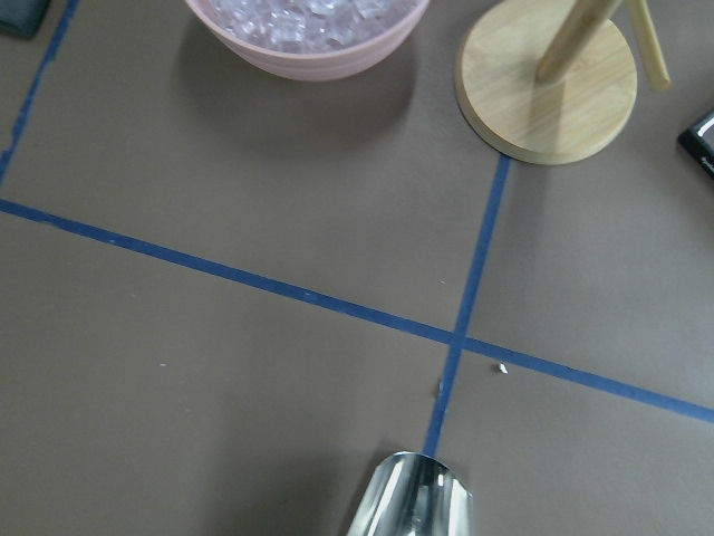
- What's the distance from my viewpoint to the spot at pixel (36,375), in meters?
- about 0.401 m
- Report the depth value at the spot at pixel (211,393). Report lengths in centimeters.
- about 39.7 cm
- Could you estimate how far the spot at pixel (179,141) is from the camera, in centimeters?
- about 43.2 cm
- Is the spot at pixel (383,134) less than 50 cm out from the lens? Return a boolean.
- true
